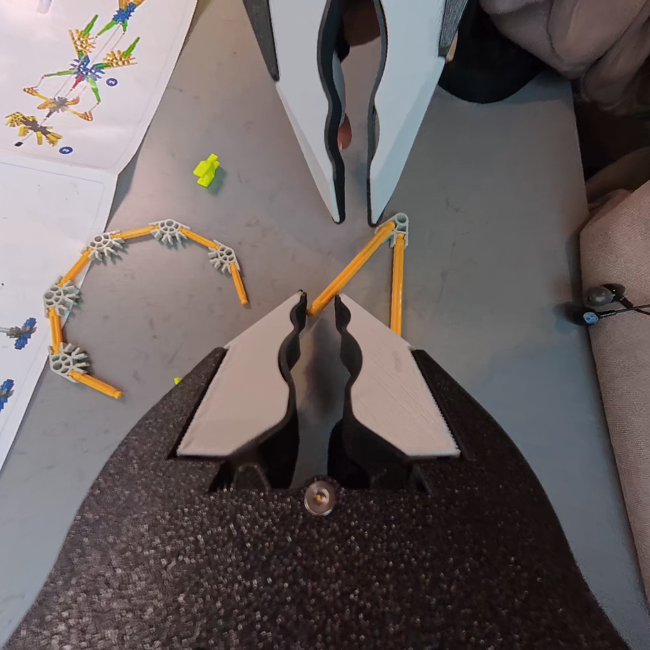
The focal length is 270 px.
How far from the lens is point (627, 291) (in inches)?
6.42

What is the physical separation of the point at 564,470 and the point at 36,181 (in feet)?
1.14

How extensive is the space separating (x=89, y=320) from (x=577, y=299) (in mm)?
300

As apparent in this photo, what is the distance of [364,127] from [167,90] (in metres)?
0.14

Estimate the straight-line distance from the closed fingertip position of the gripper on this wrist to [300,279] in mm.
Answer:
24

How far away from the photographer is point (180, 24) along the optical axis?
20.0cm

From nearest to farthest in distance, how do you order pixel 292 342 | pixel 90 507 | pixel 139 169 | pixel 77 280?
pixel 90 507, pixel 292 342, pixel 77 280, pixel 139 169

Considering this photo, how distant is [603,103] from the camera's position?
9.88 inches

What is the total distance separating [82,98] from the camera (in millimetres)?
176

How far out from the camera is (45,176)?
159 mm

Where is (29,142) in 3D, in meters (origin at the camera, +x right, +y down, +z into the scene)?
(-0.177, -0.109, 0.163)

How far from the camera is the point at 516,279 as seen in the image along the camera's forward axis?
18.5 centimetres

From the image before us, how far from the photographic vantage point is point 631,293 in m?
0.16

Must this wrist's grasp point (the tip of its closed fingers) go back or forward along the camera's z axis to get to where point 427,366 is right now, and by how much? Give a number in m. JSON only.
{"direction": "back", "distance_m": 0.063}

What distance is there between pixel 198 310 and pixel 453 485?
0.14 meters

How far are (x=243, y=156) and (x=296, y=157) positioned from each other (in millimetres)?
36

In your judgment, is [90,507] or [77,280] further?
[77,280]

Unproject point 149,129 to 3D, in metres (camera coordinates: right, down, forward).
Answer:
(-0.114, -0.127, 0.177)

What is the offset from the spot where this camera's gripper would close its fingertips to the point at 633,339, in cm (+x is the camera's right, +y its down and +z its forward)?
(17.6, 2.3, 0.3)

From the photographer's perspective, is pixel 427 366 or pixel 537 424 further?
pixel 537 424

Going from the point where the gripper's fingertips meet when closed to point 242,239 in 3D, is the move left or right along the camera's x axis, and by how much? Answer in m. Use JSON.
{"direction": "left", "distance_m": 0.050}

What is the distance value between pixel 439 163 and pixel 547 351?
0.15 metres

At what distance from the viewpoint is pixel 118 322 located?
14.6 centimetres

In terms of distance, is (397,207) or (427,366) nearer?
(427,366)

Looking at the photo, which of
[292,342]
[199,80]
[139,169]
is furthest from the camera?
[199,80]

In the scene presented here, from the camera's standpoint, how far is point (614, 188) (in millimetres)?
245

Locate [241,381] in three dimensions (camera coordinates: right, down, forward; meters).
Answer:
(-0.025, 0.017, 0.083)
